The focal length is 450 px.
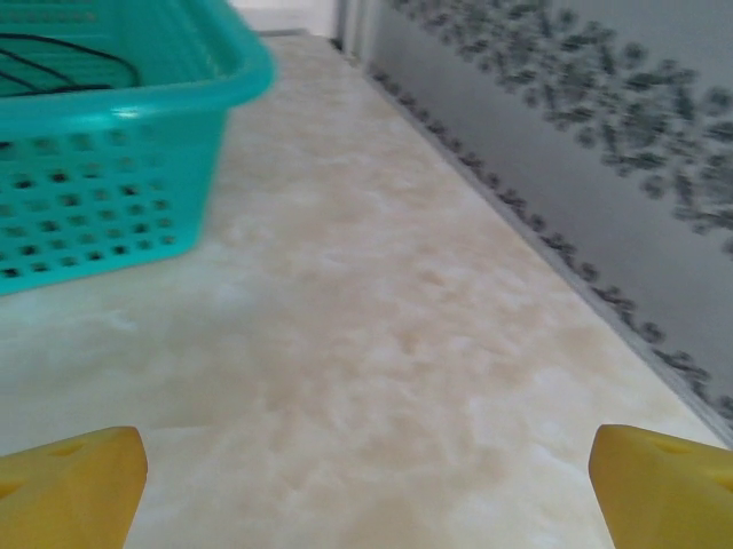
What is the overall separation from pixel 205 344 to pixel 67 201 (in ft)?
0.263

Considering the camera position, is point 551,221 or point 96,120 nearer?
point 96,120

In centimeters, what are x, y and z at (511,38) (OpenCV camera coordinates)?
(11.3, -18.9, 35.0)

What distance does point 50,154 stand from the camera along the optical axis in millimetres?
151

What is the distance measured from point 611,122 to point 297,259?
0.739ft

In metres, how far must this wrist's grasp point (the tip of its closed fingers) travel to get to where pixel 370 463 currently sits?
0.094

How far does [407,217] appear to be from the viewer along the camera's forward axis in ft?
0.953

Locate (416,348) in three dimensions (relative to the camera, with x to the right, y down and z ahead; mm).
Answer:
(24, 34, 221)

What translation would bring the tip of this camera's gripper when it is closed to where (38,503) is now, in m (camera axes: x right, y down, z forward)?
(-0.048, -0.003, -0.029)

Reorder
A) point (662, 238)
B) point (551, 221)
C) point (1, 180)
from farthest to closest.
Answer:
1. point (551, 221)
2. point (662, 238)
3. point (1, 180)

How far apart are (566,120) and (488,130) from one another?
0.266 ft

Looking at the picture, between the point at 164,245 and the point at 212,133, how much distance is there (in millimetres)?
71

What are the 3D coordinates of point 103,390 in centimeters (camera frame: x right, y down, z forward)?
(-10.7, 4.5, 18.2)

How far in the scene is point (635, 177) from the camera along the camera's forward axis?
0.290 m

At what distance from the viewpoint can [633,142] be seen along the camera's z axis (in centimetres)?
28.6

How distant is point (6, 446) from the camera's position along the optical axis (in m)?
0.162

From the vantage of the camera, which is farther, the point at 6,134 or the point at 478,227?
the point at 478,227

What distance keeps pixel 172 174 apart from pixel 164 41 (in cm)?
13.8

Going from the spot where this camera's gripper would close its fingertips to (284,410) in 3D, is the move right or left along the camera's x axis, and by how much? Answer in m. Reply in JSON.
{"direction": "left", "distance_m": 0.035}

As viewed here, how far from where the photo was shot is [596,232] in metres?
0.324

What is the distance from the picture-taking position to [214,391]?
0.189 meters

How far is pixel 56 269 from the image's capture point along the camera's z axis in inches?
7.89

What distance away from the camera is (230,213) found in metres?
0.268

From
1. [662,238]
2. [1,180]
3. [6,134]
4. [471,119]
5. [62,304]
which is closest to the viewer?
[6,134]

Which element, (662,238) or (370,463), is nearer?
(370,463)

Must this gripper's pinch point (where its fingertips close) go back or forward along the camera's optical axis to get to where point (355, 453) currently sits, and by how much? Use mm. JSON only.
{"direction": "forward", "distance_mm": 87}

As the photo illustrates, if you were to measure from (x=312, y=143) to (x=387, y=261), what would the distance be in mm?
129
